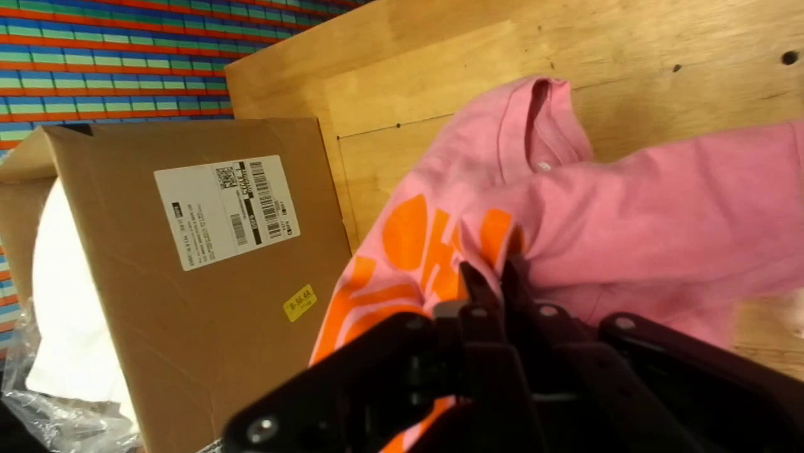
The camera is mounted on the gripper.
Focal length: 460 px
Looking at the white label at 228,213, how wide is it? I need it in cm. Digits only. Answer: 10.2
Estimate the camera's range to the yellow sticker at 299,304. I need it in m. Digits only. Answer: 0.560
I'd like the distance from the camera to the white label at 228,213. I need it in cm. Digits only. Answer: 49.7
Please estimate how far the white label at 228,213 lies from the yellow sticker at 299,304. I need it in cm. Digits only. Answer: 14.0
